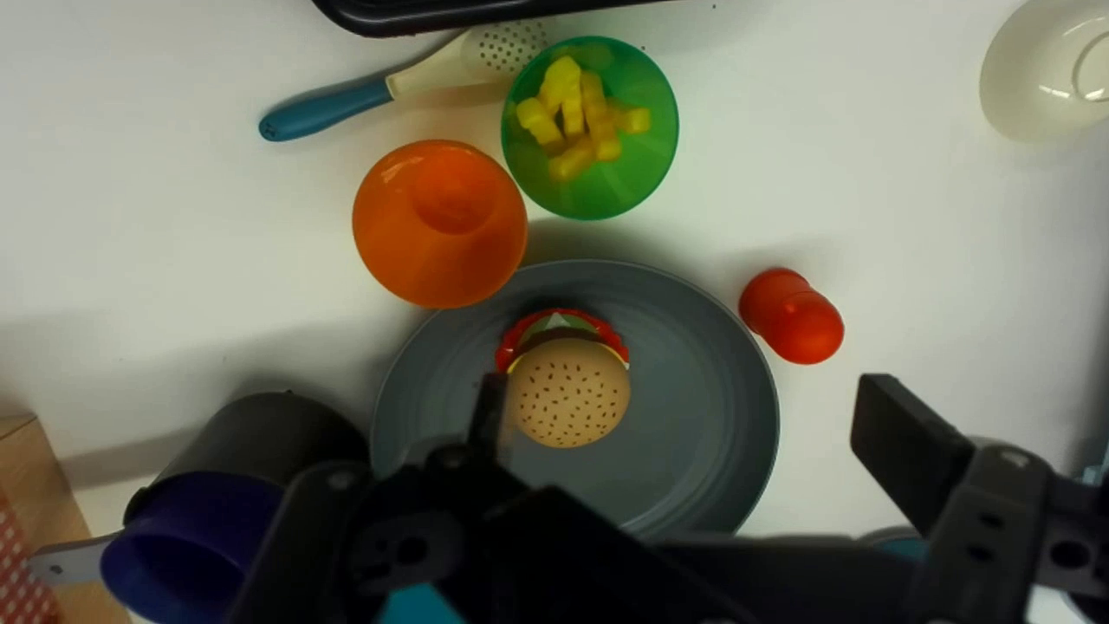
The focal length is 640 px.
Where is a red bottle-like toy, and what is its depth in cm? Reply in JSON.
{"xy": [793, 315], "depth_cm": 34.6}
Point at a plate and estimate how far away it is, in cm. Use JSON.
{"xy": [693, 346], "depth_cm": 39.9}
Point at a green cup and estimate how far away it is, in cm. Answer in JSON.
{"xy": [588, 131], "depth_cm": 33.4}
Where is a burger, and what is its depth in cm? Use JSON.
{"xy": [568, 394], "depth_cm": 33.4}
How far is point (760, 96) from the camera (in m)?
0.35
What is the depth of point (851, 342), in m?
0.42
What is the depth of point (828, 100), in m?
0.35
